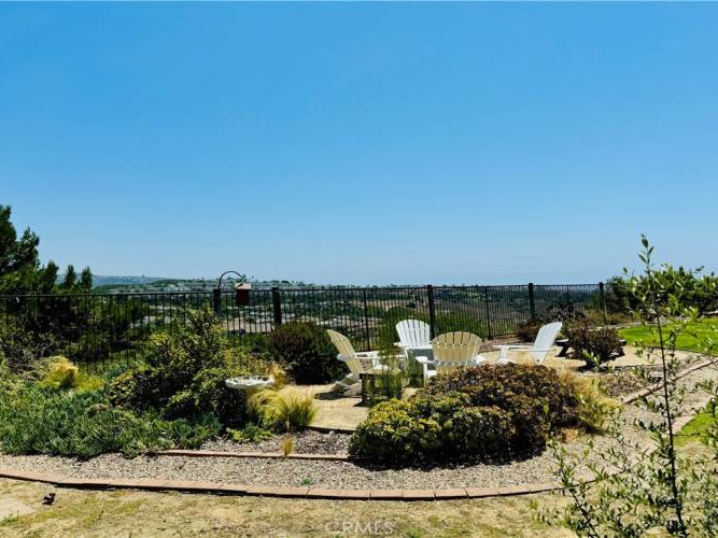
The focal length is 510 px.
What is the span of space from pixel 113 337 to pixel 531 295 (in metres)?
12.5

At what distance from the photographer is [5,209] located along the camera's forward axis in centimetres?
1530

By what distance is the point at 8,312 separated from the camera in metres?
11.3

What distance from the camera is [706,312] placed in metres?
2.25

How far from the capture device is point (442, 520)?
351 centimetres

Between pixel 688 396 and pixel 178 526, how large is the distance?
22.2 ft

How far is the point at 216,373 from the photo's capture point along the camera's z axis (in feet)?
21.1

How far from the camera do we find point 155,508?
3.94 meters

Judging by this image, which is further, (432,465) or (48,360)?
(48,360)

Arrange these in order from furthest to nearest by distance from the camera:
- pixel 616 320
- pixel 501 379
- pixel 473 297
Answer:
1. pixel 616 320
2. pixel 473 297
3. pixel 501 379

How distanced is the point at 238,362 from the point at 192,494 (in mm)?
2815

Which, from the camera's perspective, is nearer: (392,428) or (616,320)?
(392,428)

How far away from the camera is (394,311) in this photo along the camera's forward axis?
13.4m

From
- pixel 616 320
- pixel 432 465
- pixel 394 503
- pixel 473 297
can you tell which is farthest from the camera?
pixel 616 320

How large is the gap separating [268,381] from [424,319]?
768 centimetres

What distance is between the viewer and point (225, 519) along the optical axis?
12.1 ft

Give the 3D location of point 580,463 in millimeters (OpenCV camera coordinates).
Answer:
(1940, 1701, 4382)

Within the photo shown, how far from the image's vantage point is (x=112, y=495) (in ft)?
14.0

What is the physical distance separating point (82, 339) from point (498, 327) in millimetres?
11508

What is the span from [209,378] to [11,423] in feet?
7.97

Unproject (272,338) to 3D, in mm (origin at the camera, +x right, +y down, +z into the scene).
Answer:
(-1615, 1313, 9605)

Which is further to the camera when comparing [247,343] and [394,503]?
[247,343]

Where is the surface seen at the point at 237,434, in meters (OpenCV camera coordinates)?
(-1.36, 1.85, 5.72)
